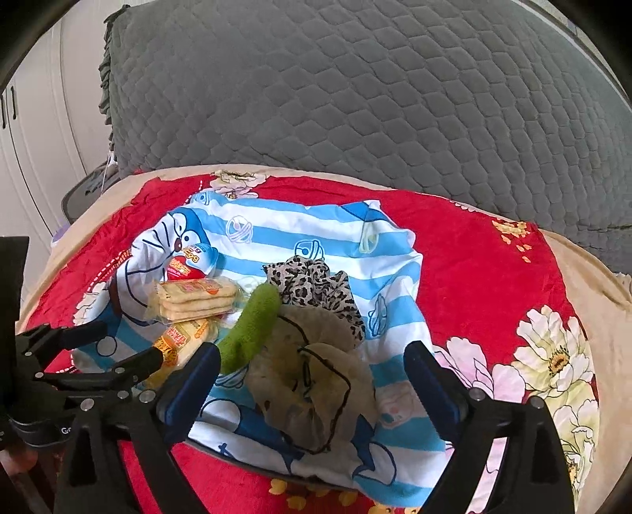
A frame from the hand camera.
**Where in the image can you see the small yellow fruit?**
I can't spot any small yellow fruit.

**Find the grey quilted cushion. Give the pixel, then the depth in inches.**
column 356, row 91, 13.6 inches

